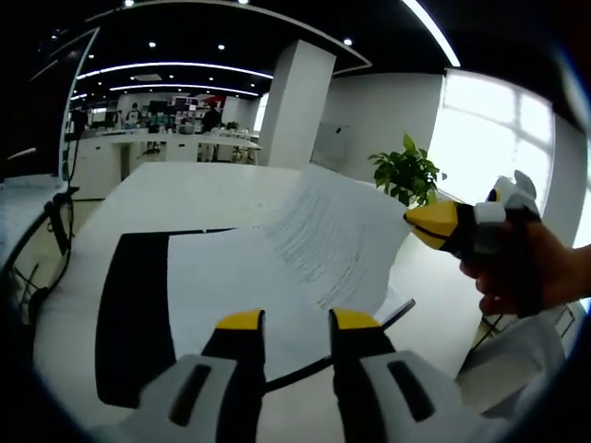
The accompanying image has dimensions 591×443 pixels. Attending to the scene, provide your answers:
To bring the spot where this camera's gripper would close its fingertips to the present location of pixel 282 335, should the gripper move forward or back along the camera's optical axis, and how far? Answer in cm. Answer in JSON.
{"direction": "forward", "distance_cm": 8.3}

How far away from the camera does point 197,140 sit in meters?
1.887

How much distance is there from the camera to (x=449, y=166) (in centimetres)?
179.3

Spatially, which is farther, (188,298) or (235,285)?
(235,285)

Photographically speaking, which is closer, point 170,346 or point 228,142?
point 170,346

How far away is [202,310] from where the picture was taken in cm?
20.3

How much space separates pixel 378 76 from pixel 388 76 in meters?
0.229

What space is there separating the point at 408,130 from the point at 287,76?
191.3 cm

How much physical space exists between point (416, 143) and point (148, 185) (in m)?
2.833

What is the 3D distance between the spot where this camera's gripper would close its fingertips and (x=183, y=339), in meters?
0.155

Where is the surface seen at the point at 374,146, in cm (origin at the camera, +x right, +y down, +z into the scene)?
(119.0, -116.9, 269.3)

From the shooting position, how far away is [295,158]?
2.982 meters

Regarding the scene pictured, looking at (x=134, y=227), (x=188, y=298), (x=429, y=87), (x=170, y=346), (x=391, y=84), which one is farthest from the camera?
(x=391, y=84)

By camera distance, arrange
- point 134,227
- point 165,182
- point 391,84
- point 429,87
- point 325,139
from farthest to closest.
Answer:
point 325,139 → point 391,84 → point 429,87 → point 165,182 → point 134,227

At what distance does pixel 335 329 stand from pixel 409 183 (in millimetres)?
873

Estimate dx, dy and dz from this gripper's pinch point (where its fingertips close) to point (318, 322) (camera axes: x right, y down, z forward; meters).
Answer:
(0.023, 0.071, 0.109)

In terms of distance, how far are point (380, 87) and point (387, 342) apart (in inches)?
142.96

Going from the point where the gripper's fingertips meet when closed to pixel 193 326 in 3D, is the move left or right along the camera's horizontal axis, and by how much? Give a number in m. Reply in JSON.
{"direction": "left", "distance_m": 0.125}

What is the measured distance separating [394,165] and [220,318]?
941 millimetres

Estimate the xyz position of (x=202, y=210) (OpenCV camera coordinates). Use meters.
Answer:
(-0.235, -0.027, 0.441)

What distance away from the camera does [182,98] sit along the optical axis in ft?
11.097

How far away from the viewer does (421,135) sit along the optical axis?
2053mm

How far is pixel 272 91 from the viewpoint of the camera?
8.643 ft

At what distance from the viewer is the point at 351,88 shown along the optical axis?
301.1 cm

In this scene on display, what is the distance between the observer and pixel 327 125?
336.0 centimetres

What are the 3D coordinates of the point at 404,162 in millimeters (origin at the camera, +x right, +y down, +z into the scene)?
(525, -288, 819)

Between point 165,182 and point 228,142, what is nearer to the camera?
point 165,182
